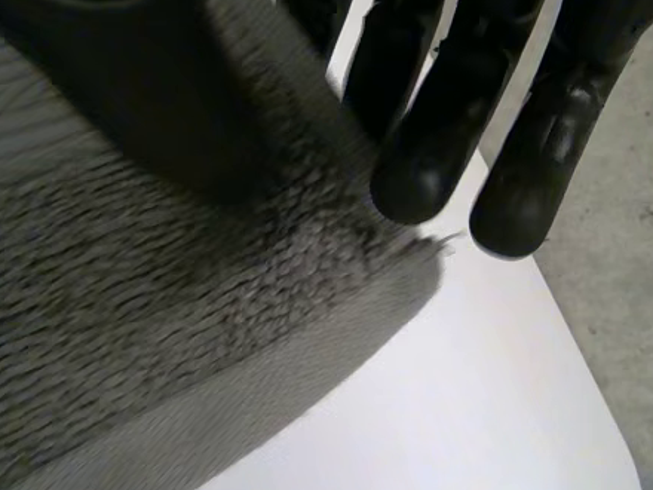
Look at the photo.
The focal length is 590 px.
Q: distance camera the point at (585, 229)
Give it in mm.
A: 527 mm
Q: From this vantage point, how far off is the point at (586, 251), in mm?
A: 531 mm
Q: Now find how far the point at (586, 251) is from the point at (490, 385). Give it in mm.
A: 228 mm
Q: Does the point at (581, 247) lie beyond 300 mm of the camera?
A: yep
Q: How far from the point at (581, 247) is the point at (431, 317), in mm?
A: 261 mm
Q: From the camera, how far is the point at (431, 317), in mm?
A: 341 mm
Q: checking depth order, the point at (569, 447) or the point at (490, 385) nearer the camera?
A: the point at (490, 385)
